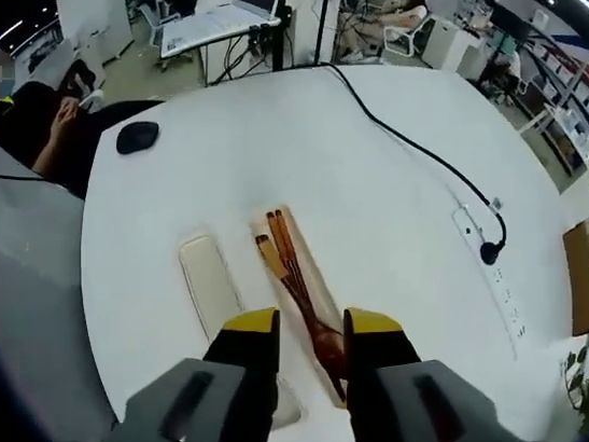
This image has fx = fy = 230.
The camera sees pixel (352, 174) at a depth of thirty-two centimetres.
Pixel (306, 51) appears at a camera distance of one hundred fifty-eight centimetres.
Relative to the camera, pixel (482, 83) sits at a depth of two hundred thirty-five centimetres.
The nearer to the camera, of pixel (153, 211) and pixel (172, 73), is pixel (153, 211).
The z-distance from the camera to pixel (384, 328) is nine centimetres.
Pixel (442, 254) is at a depth of twenty-six centimetres.
A string stretched from pixel (482, 83) to pixel (384, 328) would measure four hundred fifty-eight centimetres.
